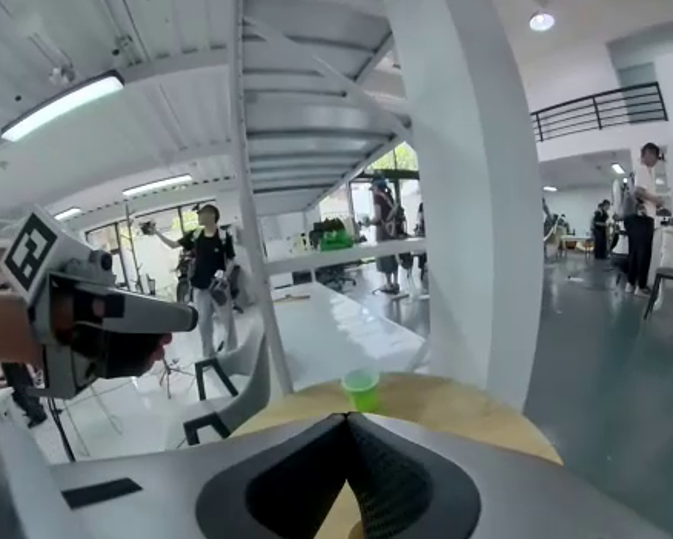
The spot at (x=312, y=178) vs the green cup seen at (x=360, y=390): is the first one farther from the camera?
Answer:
yes
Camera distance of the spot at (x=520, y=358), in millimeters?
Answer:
About 498 millimeters.
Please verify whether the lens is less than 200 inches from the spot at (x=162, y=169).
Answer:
yes
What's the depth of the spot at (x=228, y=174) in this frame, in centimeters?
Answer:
450.5 centimeters or so.
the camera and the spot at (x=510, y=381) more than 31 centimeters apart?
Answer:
yes
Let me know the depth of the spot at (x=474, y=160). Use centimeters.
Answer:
About 42.0 centimeters from the camera.
